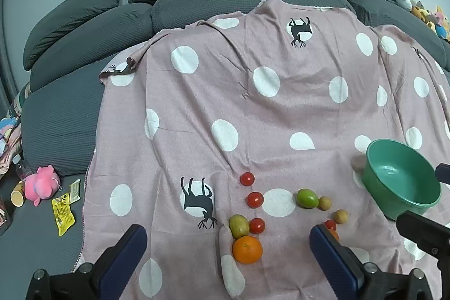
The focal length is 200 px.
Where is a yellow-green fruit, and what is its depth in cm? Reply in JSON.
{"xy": [239, 226], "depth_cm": 31.2}
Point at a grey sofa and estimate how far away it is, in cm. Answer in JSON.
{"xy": [70, 115], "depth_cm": 42.5}
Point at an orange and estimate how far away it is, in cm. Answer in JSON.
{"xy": [248, 249], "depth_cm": 27.4}
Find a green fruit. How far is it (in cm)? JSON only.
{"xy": [307, 198], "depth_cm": 34.0}
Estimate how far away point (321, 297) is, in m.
0.202
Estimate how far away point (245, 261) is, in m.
0.272
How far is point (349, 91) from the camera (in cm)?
42.8
